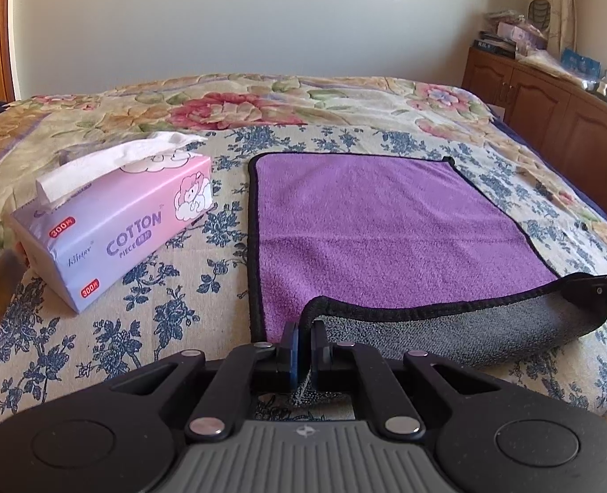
What's the depth of the pink tissue pack @ 117,220 in this frame?
1: 19.3 cm
2: 10.8 cm
1

From this vantage point, how far off is the point at 192,112?
1: 36.3 cm
2: 59.9 cm
2

hey which is further back, the wooden cabinet @ 570,109 or the purple towel @ 384,229
1: the purple towel
2: the wooden cabinet
2

